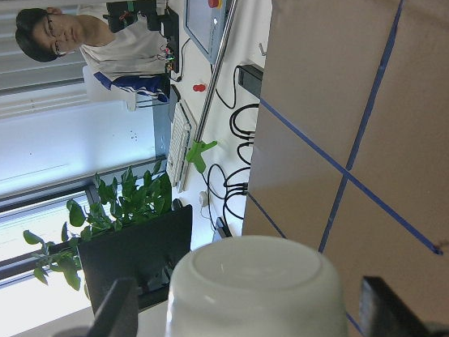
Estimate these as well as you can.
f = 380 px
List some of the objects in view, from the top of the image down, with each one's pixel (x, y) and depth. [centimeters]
black power adapter: [250, 76]; 82.0 cm
white keyboard: [183, 125]; 127.8 cm
black monitor: [148, 253]; 107.2 cm

